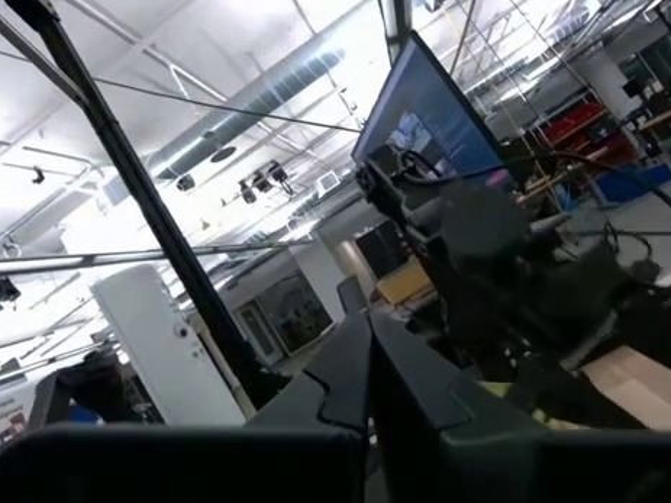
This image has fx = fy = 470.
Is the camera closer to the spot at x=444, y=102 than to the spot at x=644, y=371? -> No.
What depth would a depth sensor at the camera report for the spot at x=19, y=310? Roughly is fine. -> It's roughly 15 feet from the lens.
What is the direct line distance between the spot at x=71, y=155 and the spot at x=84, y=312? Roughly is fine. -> approx 6 feet
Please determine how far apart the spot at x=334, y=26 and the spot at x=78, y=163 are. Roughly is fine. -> The distance is about 8 feet.
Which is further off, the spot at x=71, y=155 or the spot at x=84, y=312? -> The spot at x=84, y=312, it's more distant.
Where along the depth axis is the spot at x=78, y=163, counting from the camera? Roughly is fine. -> Looks like 12 feet.
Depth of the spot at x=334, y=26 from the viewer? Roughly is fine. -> 13 feet or so.
